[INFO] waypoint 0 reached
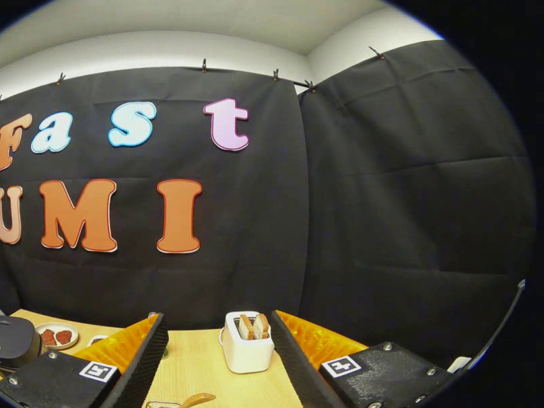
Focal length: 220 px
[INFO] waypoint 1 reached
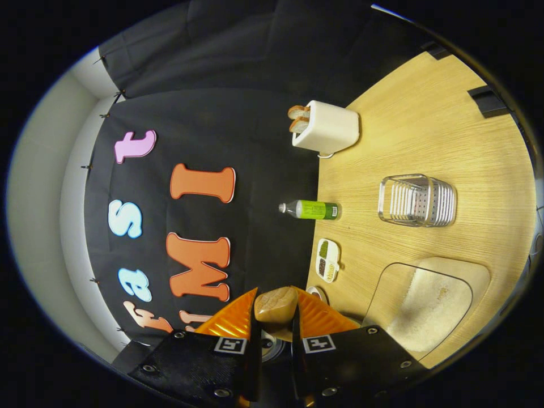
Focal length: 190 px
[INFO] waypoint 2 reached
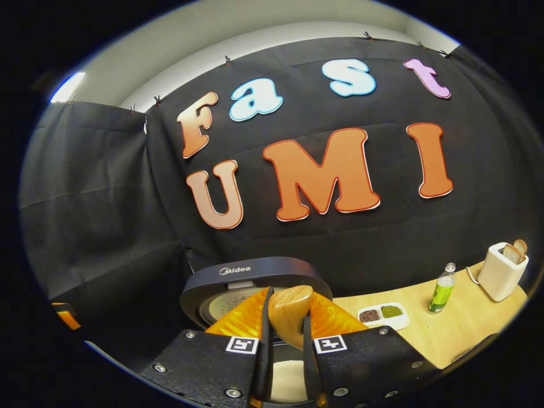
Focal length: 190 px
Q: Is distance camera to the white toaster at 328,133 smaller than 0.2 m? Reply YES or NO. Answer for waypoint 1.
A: NO
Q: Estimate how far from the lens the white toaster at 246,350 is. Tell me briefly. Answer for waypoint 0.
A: Roughly 0.434 m.
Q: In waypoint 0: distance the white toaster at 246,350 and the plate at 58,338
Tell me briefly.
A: ~0.723 m
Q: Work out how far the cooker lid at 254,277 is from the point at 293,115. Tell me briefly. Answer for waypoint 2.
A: Best guess: 0.619 m.
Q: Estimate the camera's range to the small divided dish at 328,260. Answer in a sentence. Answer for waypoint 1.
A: It's 0.602 m away.
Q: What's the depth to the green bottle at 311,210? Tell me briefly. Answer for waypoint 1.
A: Around 0.547 m.
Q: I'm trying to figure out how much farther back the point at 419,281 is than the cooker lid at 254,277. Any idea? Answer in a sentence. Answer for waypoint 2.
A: It's 0.332 m deeper.
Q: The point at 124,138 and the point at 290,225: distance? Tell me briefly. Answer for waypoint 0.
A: Roughly 0.798 m.
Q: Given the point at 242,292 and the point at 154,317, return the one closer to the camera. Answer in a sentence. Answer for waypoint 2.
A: The point at 242,292 is closest.
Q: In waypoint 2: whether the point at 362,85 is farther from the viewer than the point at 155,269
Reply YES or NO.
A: NO
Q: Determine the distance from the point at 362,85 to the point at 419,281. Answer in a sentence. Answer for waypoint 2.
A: The distance is about 0.920 m.
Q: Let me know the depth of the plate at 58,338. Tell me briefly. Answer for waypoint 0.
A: 0.328 m or so.
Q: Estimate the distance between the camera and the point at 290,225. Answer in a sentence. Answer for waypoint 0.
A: It's 0.931 m away.
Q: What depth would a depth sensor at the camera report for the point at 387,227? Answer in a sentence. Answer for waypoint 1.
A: The point at 387,227 sits about 0.347 m away.
